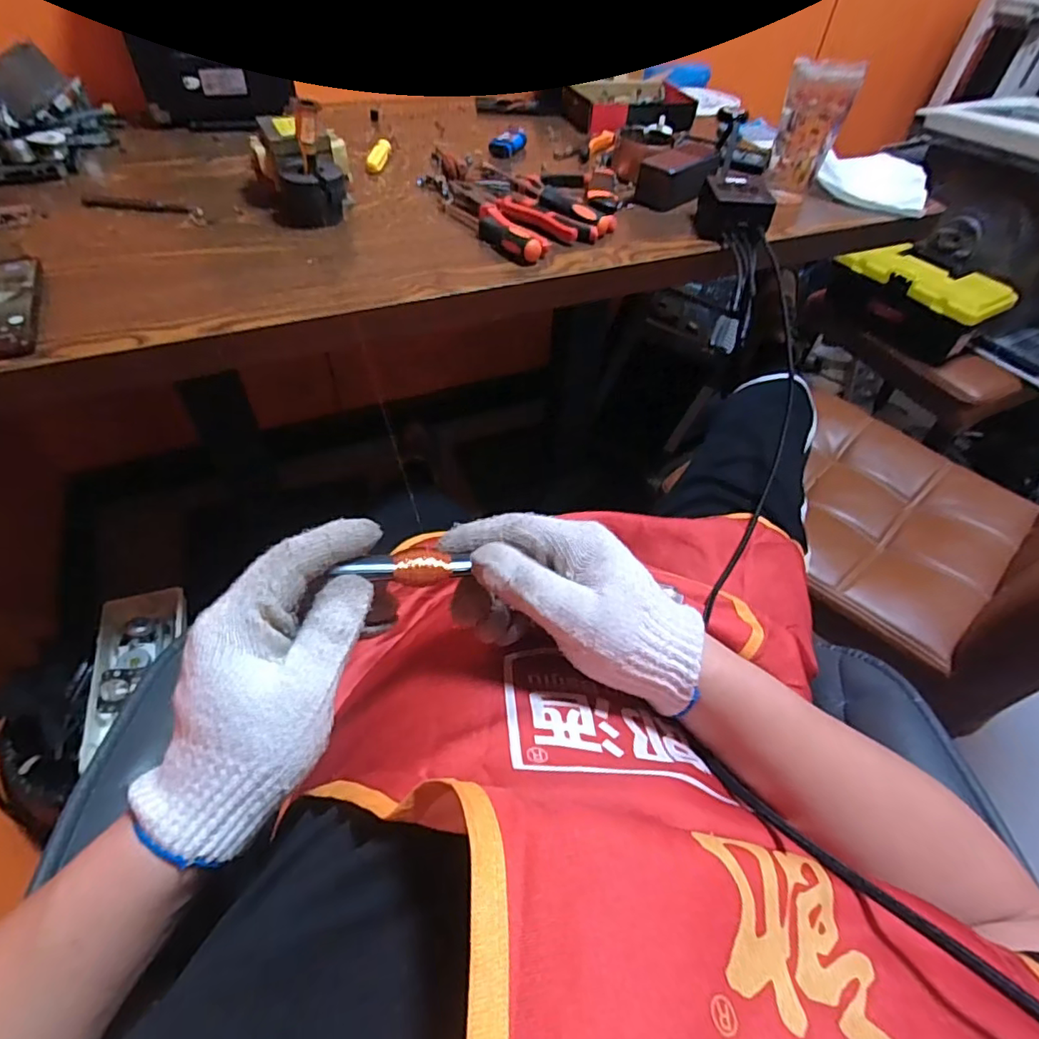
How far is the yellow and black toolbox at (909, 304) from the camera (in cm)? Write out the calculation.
Edge pixels: (831, 261), (987, 323)
Actual size ≈ 33.2 cm
Apparent size = √((987 − 831)² + (323 − 261)²) = 168 px
Focal length ≈ 570 px
Depth = focal length × actual size ÷ apparent size = 570 × 33.2 ÷ 168 = 112.6 cm
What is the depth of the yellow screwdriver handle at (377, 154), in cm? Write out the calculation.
Edge pixels: (388, 139), (369, 174)
Actual size ≈ 5.4 cm
Apparent size = √((388 − 369)² + (174 − 139)²) = 40 px
Depth = focal length × actual size ÷ apparent size = 570 × 5.4 ÷ 40 = 77.0 cm
